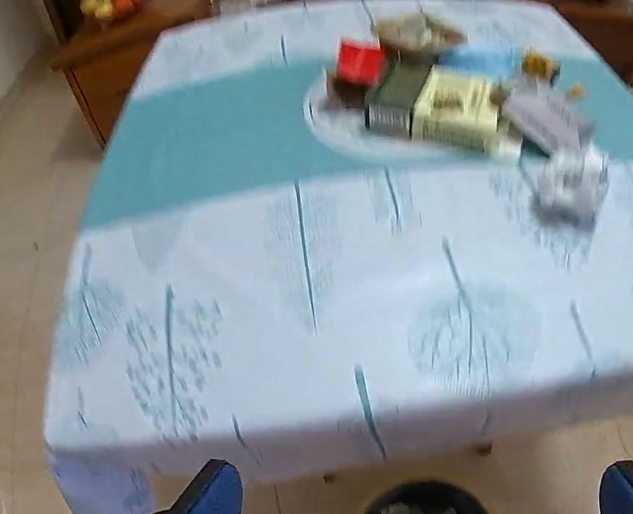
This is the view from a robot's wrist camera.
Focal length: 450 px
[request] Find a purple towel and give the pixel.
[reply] No purple towel in this image
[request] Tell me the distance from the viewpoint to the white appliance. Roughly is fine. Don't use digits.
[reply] White appliance not visible
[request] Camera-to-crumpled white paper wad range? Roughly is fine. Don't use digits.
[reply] Thirty-three centimetres
